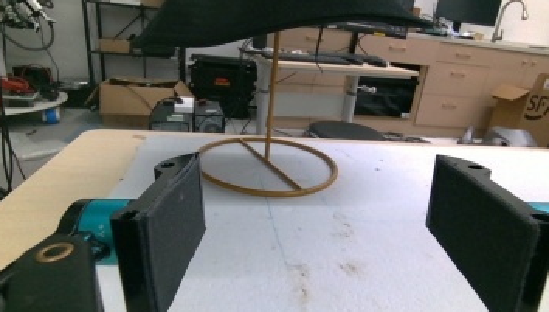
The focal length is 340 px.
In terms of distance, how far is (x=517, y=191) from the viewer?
385mm

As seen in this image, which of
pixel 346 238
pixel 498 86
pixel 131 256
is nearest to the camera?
pixel 131 256

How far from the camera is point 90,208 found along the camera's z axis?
7.8 cm

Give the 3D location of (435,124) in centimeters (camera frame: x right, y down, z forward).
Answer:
(142.4, -27.5, 293.9)

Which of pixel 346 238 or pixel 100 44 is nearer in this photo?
pixel 346 238

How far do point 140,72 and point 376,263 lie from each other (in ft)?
10.203

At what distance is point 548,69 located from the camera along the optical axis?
9.373 ft

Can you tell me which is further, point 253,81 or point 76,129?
point 253,81

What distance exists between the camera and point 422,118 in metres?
2.908

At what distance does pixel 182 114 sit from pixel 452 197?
1655 mm

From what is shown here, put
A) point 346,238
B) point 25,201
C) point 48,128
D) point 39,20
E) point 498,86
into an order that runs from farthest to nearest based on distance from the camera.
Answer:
point 498,86
point 39,20
point 48,128
point 25,201
point 346,238

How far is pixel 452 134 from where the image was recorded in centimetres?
297.9

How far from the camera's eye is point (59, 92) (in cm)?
263.9

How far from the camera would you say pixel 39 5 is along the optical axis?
8.424 feet

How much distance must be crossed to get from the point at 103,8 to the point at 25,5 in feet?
1.752

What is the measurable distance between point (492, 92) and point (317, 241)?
328.4cm

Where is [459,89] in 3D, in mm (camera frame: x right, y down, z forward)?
(1594, -573, 2841)

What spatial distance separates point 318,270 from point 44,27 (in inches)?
130.17

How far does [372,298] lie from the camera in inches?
7.91

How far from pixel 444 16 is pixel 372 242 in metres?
3.291

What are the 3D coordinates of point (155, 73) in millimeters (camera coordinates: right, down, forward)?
(-1033, -717, 2974)

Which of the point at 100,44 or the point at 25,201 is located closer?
the point at 25,201

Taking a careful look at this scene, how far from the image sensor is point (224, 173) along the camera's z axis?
360mm
